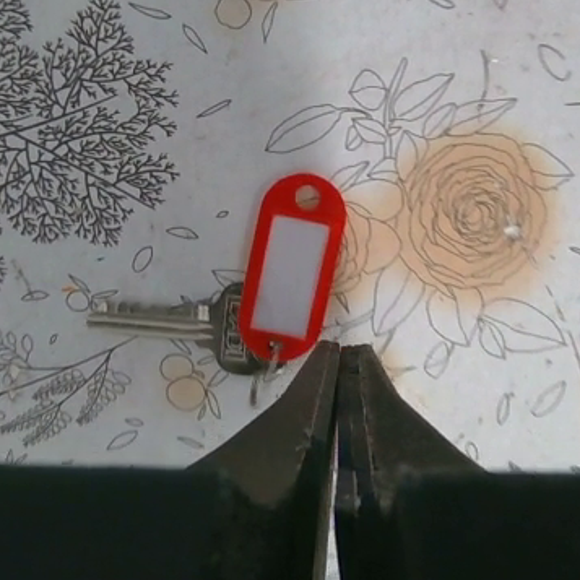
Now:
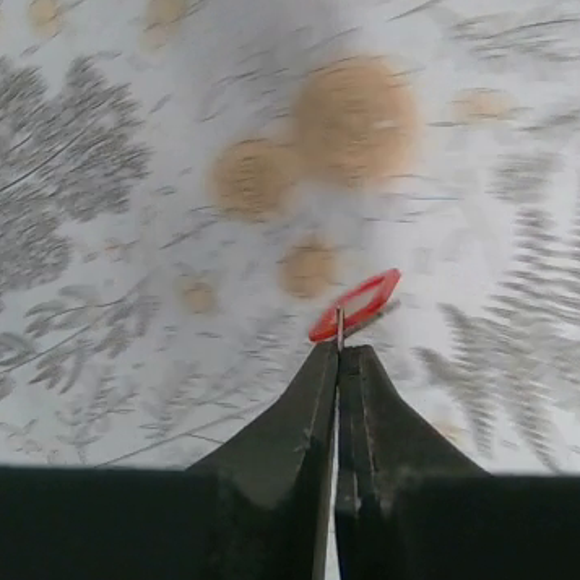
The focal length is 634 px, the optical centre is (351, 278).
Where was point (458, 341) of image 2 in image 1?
hidden
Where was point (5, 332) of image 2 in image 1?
out of view
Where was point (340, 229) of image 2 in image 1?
[413, 346]
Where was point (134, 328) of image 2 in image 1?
[76, 411]
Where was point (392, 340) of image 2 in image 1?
hidden
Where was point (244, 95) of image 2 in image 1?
[340, 135]
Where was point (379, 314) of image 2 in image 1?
hidden
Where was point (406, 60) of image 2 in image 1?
[563, 161]
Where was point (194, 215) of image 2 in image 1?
[216, 276]
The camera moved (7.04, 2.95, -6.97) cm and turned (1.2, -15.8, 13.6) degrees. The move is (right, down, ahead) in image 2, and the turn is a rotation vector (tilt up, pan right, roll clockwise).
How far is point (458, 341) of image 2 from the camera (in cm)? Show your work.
Match in image 1: hidden, so can't triangulate
Depth: about 23.0 cm
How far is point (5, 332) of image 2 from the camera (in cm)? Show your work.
Match in image 1: out of view, so can't triangulate
Depth: about 25.7 cm
